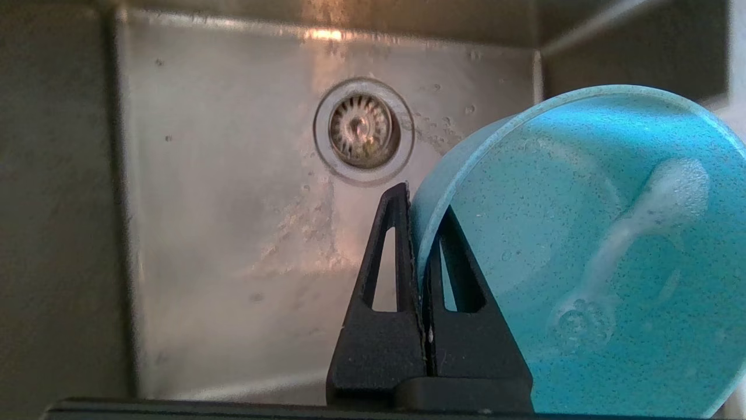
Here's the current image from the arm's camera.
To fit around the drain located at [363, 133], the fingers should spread 4.5 inches.
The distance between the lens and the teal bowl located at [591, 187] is 6.6 inches.
